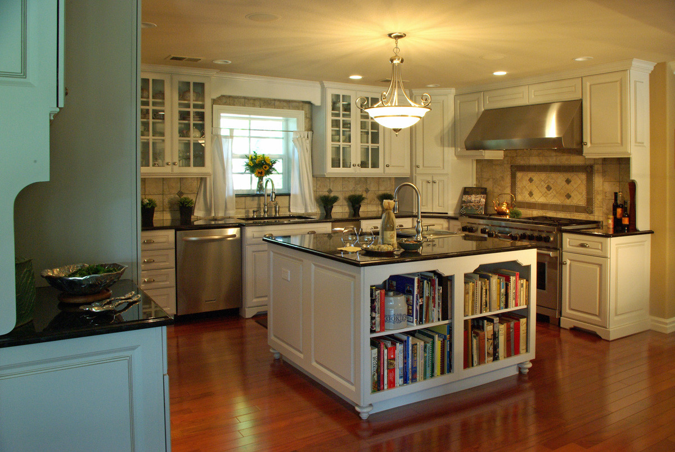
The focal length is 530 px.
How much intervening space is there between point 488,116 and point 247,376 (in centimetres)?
385

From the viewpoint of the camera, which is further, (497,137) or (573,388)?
(497,137)

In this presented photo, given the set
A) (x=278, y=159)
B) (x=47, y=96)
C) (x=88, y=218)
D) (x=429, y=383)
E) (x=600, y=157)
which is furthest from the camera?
(x=278, y=159)

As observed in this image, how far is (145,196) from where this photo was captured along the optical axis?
5.26m

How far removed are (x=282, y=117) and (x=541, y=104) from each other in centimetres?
275

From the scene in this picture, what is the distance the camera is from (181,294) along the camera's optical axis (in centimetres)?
493

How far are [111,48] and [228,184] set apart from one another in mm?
3282

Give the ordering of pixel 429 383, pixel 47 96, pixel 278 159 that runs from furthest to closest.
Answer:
pixel 278 159 → pixel 429 383 → pixel 47 96

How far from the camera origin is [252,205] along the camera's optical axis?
5852 millimetres

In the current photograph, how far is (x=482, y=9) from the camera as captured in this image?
3.24m

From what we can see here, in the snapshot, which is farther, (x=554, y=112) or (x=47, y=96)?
(x=554, y=112)

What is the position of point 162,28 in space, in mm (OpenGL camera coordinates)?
(-1231, 1392, -3709)

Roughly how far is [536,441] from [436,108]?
432 cm

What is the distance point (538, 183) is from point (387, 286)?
3.14m

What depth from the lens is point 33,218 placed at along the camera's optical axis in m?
2.21

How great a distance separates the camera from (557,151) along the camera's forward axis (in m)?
5.55

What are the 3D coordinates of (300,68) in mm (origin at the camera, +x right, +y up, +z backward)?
(-364, 1527, -5121)

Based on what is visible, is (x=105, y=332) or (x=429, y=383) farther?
(x=429, y=383)

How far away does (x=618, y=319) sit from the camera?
4605 mm

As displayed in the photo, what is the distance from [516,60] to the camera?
4664mm

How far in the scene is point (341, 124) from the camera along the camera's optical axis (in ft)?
19.6

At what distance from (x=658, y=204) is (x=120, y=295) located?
464cm

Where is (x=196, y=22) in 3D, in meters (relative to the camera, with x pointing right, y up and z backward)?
(-0.95, 1.37, -3.53)
